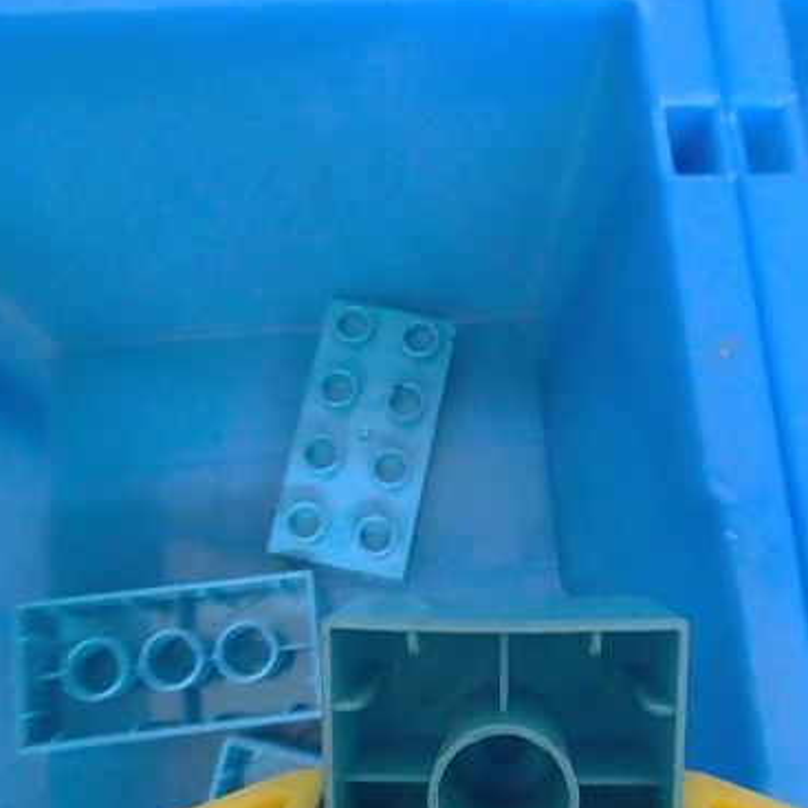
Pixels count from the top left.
The span of the light blue lego at (348, 509) from edge to edge is 3.1 cm.
The longest side of the light blue lego at (348, 509) is approximately 6.4 cm.
